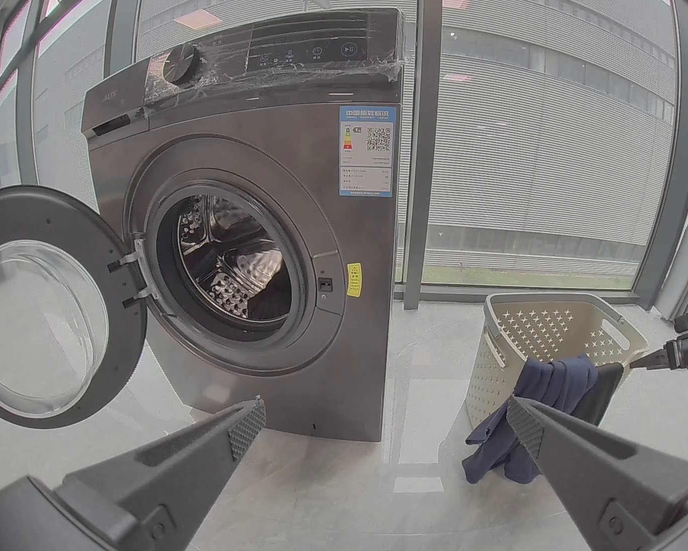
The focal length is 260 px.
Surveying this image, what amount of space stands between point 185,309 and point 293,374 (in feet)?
0.854

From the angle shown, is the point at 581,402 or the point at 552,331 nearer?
the point at 581,402

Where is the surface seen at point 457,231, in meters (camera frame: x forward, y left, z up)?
(1.104, -0.513, 0.205)

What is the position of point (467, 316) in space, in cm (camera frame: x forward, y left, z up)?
(105.7, -53.9, -18.6)

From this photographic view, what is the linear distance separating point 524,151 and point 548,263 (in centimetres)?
59.4

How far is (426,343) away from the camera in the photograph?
92.7cm

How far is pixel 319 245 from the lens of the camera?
1.225 ft

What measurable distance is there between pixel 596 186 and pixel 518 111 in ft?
1.871

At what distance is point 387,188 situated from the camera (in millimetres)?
311

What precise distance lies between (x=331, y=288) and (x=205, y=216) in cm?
55.3

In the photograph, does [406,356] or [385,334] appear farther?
[406,356]

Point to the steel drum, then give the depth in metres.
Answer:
(225, 263), 0.786 metres

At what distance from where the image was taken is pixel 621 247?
3.134 feet

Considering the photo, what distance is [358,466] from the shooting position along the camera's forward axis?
548 millimetres

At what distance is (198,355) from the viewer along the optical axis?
543 mm

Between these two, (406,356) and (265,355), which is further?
(406,356)

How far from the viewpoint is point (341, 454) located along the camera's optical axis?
58.1cm

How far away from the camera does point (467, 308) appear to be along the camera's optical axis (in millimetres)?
1106
